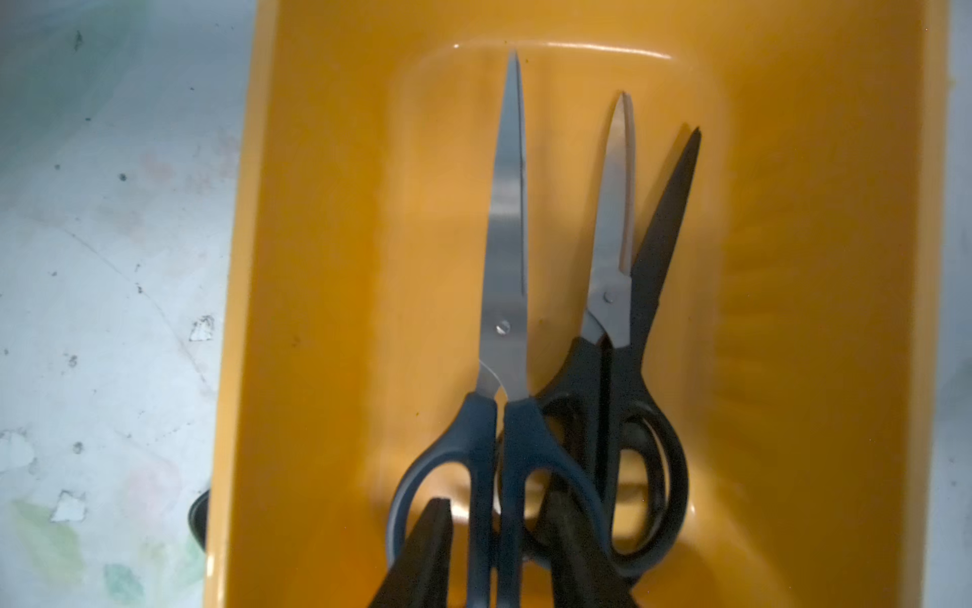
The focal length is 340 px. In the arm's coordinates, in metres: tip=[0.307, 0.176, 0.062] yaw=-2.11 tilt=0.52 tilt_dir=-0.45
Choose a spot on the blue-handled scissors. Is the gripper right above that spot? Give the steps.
Blue-handled scissors: at (531, 448)
Where the gripper would land: (491, 508)
Offset right in the image: about 0.010 m
Offset up in the image: about 0.019 m
Image right, in the arm's axes = (cos(yaw), sin(yaw)) = (cos(-2.11), sin(-2.11)) = (-0.513, -0.858)
Image up, in the arm's axes = (-sin(yaw), cos(yaw)) = (0.858, -0.513)
Move = offset right * image right + offset up * image up = 0.010 * (-0.513, -0.858) + 0.019 * (0.858, -0.513) = (0.011, -0.018) m
Goal = tip + move = (0.307, 0.176) + (0.011, -0.018) = (0.318, 0.158) m
Distance to move = sqrt(0.011^2 + (-0.018)^2) = 0.021 m
Lined up (within 0.02 m)? 0.021 >= 0.02, so no
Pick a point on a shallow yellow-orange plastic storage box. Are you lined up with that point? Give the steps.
Shallow yellow-orange plastic storage box: at (791, 362)
Where the gripper would land: (491, 508)
Offset right in the image: about 0.098 m
Offset up in the image: about 0.038 m
Image right, in the arm's axes = (cos(yaw), sin(yaw)) = (cos(-2.11), sin(-2.11)) = (-0.513, -0.858)
Image up, in the arm's axes = (-sin(yaw), cos(yaw)) = (0.858, -0.513)
Move = offset right * image right + offset up * image up = 0.098 * (-0.513, -0.858) + 0.038 * (0.858, -0.513) = (-0.018, -0.104) m
Goal = tip + move = (0.307, 0.176) + (-0.018, -0.104) = (0.289, 0.072) m
Distance to move = sqrt((-0.018)^2 + (-0.104)^2) = 0.106 m
Lined up (within 0.02 m)? 0.106 >= 0.02, so no
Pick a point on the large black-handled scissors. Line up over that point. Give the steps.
Large black-handled scissors: at (595, 395)
Where the gripper would land: (491, 508)
Offset right in the image: about 0.037 m
Offset up in the image: about 0.024 m
Image right, in the arm's axes = (cos(yaw), sin(yaw)) = (cos(-2.11), sin(-2.11)) = (-0.513, -0.858)
Image up, in the arm's axes = (-sin(yaw), cos(yaw)) = (0.858, -0.513)
Move = offset right * image right + offset up * image up = 0.037 * (-0.513, -0.858) + 0.024 * (0.858, -0.513) = (0.002, -0.044) m
Goal = tip + move = (0.307, 0.176) + (0.002, -0.044) = (0.309, 0.132) m
Distance to move = sqrt(0.002^2 + (-0.044)^2) = 0.044 m
Lined up before moving (within 0.02 m)? 0.044 >= 0.02, so no
